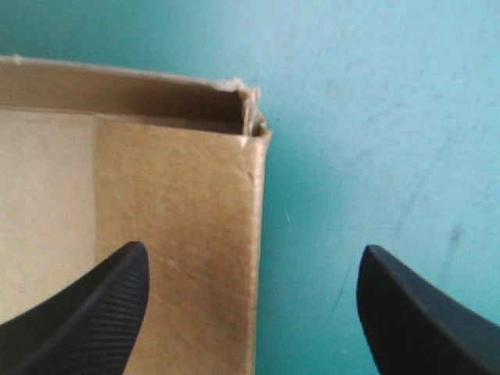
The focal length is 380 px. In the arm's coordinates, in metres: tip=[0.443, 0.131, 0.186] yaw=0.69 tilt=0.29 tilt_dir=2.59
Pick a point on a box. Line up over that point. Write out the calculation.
Box: at (164, 152)
Where the gripper would land: (253, 270)
Gap right in the picture ≈ -0.035 m
Gap up in the picture ≈ 0.035 m
Picture right, in the arm's axes = (cos(yaw), sin(yaw)) = (cos(0.69), sin(0.69)) = (0.771, 0.637)
Picture up, in the arm's axes = (-sin(yaw), cos(yaw)) = (-0.637, 0.771)
Move = gap right × picture right + gap up × picture up = -0.035 × (0.771, 0.637) + 0.035 × (-0.637, 0.771) = (-0.049, 0.005) m
Goal = tip + move = (0.443, 0.131) + (-0.049, 0.005) = (0.394, 0.136) m
Distance to move = √((-0.049)² + 0.005²) = 0.049 m
Lined up already (within 0.02 m)? 0.049 ≥ 0.02, so no
